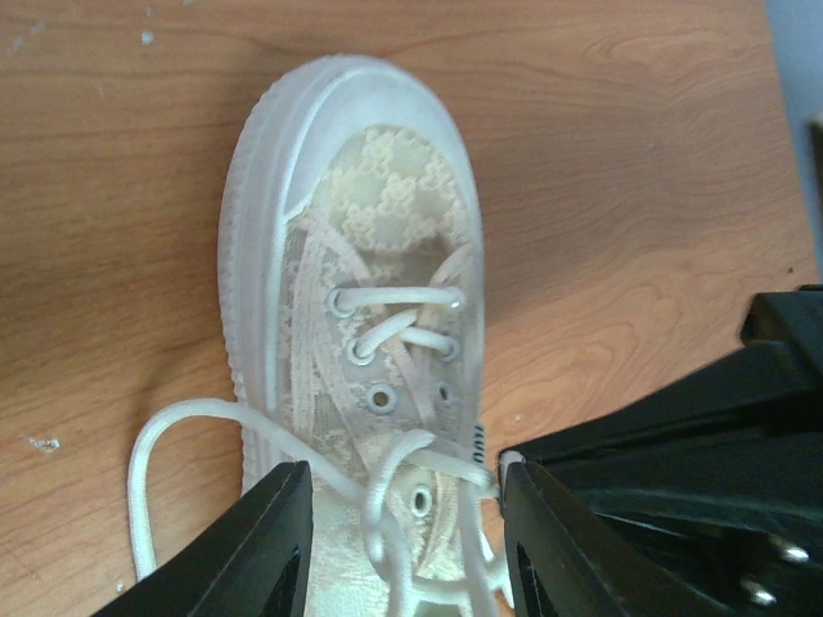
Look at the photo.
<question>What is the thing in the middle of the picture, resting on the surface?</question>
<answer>A white lace-up shoe</answer>
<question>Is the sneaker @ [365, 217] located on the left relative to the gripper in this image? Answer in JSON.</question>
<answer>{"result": true}</answer>
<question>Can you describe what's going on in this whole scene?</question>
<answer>A white sneaker with a lacy, floral-patterned upper sits on a brown wood-grain surface. Its white laces are only partly threaded, with some eyelets still empty and a loose lace curving off to the left. Black gripper parts reach in from the bottom and right, close to the laces.</answer>
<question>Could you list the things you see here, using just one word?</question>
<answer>Sneaker</answer>
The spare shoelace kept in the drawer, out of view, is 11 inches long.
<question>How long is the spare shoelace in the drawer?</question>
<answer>11 inches</answer>
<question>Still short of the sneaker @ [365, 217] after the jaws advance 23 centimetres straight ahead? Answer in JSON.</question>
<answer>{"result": false}</answer>
